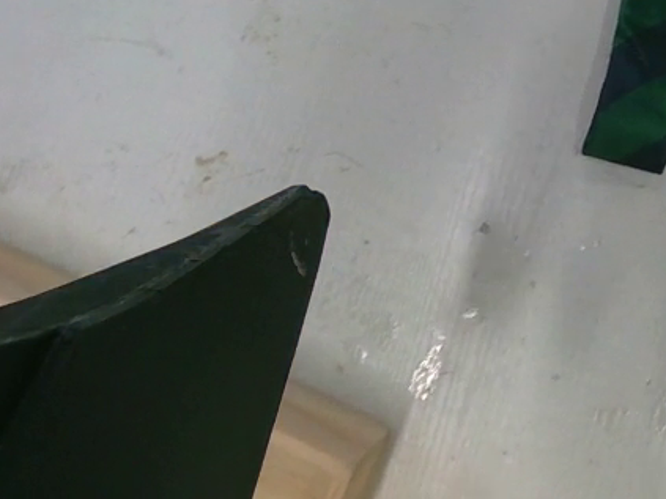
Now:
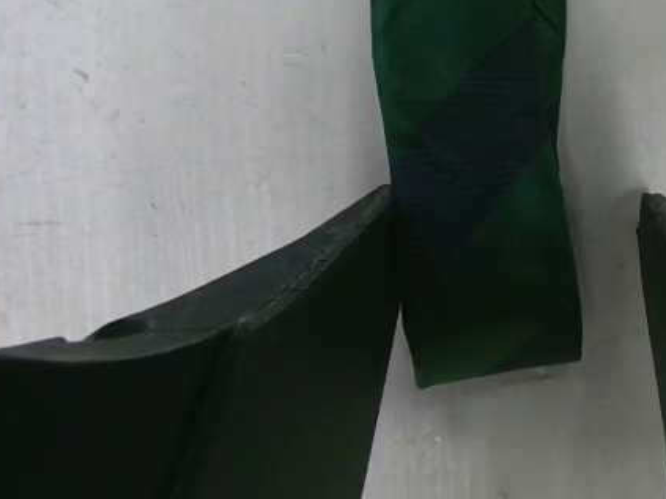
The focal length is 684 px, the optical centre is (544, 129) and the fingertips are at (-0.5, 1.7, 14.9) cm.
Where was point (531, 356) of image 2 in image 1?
[642, 164]
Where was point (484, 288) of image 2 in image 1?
[636, 120]
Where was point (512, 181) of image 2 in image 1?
[660, 75]
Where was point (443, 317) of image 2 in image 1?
[612, 126]
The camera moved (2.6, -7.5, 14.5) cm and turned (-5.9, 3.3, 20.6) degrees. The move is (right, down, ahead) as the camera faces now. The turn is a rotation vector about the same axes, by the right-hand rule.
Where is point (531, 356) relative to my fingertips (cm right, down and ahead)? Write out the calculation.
In image 1: (642, 164)
Lens distortion: small
Without the rotation = (642, 164) rotated by (5.9, -3.3, -20.6) degrees = (597, 65)
Disparity in y = 65 - 356 = -291 px
Pixels from centre = 65 - 129 = -64 px
Depth = (focal length * move down - pixels from centre * move ahead) / disparity = (684 * (-7.5) - (-64) * 14.5) / (-291) = (-5130 - (-928)) / (-291) = -4202 / (-291) = 14.4 cm
Right of the camera = (x - centre x) * depth / focal length = (531 - 544) * 14.4 / 684 = -0.3 cm
Down from the camera = (y - centre y) * depth / focal length = (356 - 129) * 14.4 / 684 = 4.8 cm
Offset = (right, down, depth) - fingertips = (-0.3, 4.8, 14.4) - (-0.5, 1.7, 14.9) = (0.2, 3.1, -0.5) cm
Would the fingertips close on that exact spot? maybe
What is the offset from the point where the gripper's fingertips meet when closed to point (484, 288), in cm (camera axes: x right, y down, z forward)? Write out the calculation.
In image 1: (636, 120)
Lens distortion: small
Without the rotation = (636, 120) rotated by (5.9, -3.3, -20.6) degrees = (576, 26)
Disparity in y = 26 - 288 = -262 px
Pixels from centre = 26 - 129 = -103 px
Depth = (focal length * move down - pixels from centre * move ahead) / disparity = (684 * (-7.5) - (-103) * 14.5) / (-262) = (-5130 - (-1493.5)) / (-262) = -3636.5 / (-262) = 13.9 cm
Right of the camera = (x - centre x) * depth / focal length = (484 - 544) * 13.9 / 684 = -1.2 cm
Down from the camera = (y - centre y) * depth / focal length = (288 - 129) * 13.9 / 684 = 3.2 cm
Offset = (right, down, depth) - fingertips = (-1.2, 3.2, 13.9) - (-0.5, 1.7, 14.9) = (-0.7, 1.5, -1.0) cm
Would the fingertips close on that exact spot? yes
